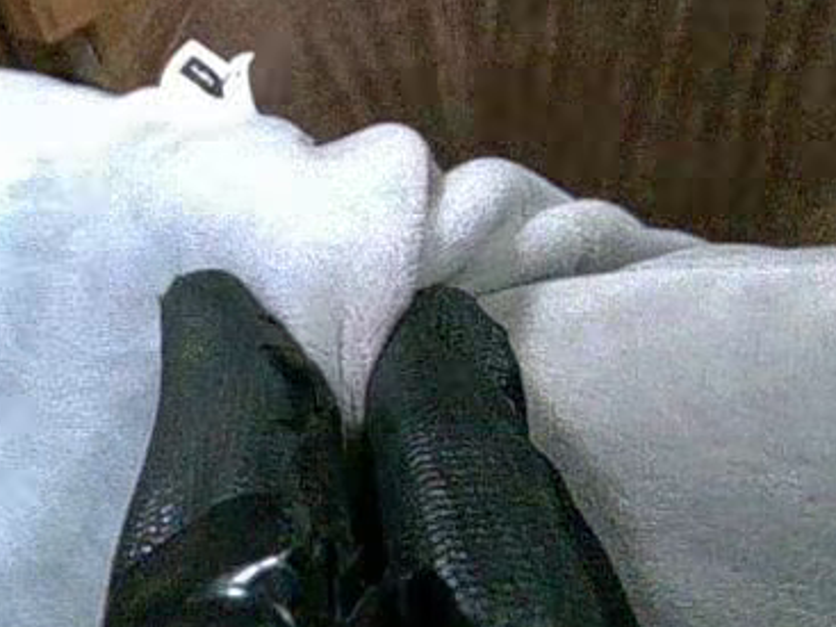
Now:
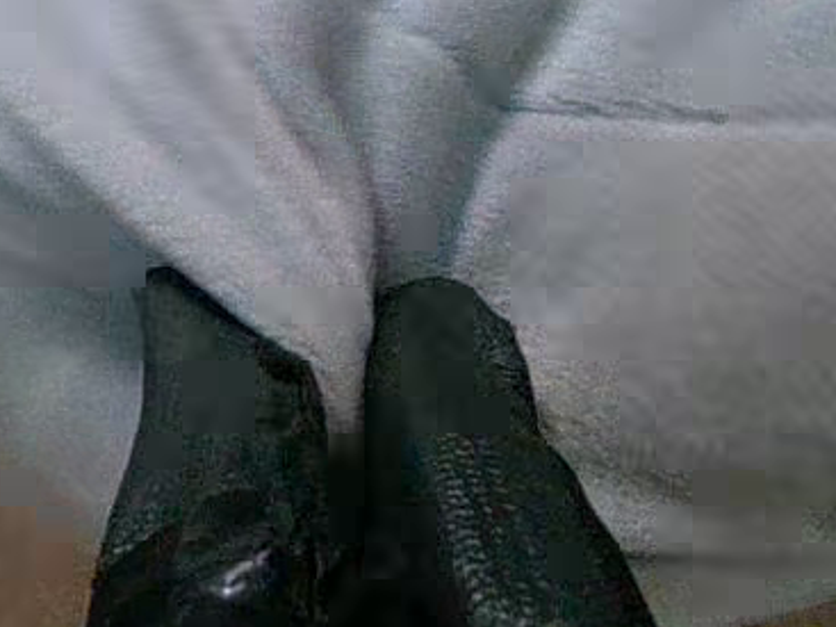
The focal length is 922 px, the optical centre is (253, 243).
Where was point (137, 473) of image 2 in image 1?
on the gripper
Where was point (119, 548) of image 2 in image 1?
on the gripper
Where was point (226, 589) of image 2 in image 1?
on the gripper
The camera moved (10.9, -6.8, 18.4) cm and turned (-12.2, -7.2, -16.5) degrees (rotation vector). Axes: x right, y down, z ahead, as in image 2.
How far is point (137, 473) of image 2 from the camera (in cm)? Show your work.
In image 1: it moves with the camera, so can't triangulate
Estimated depth ≈ 6.7 cm
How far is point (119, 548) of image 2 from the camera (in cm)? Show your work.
In image 1: it moves with the camera, so can't triangulate
Estimated depth ≈ 6.3 cm
